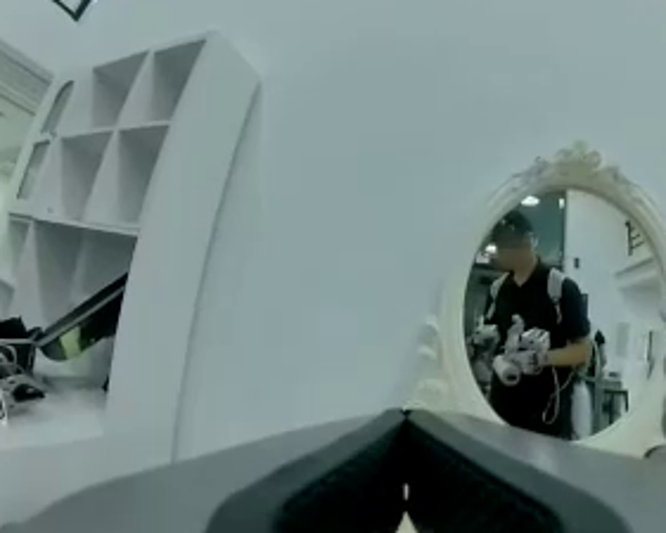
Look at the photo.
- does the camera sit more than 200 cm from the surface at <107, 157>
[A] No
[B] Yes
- A
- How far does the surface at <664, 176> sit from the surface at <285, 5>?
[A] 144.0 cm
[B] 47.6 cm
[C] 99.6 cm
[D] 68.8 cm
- A
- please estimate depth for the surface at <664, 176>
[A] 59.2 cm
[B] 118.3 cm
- A
